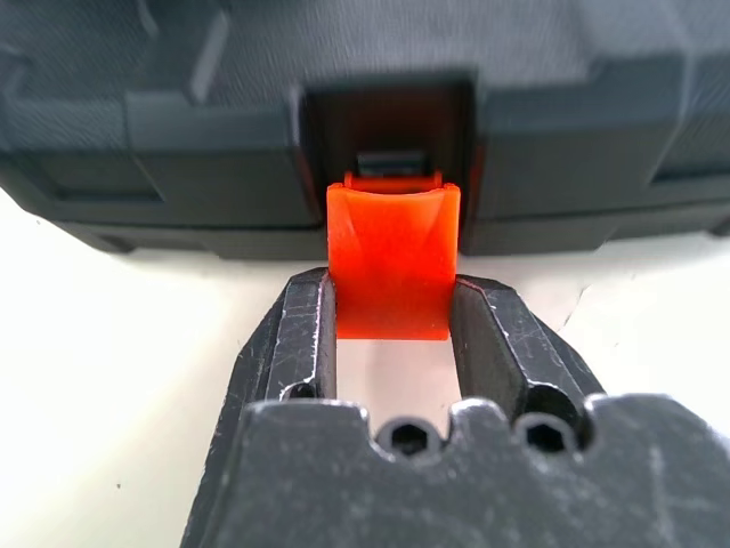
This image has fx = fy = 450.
<question>Depth check: which is nearer the camera, the orange latch near 392,264 or the surface at 46,284?
a: the orange latch near 392,264 b: the surface at 46,284</question>
<answer>a</answer>
<question>The surface at 508,74 and the orange latch near 392,264: distance?
a: 8.0cm b: 4.3cm c: 14.8cm</question>
<answer>b</answer>
<question>How far would I have to move to get from the surface at 46,284 to the surface at 89,465 in a straight line?
a: 13.0cm b: 24.7cm c: 6.8cm</question>
<answer>c</answer>
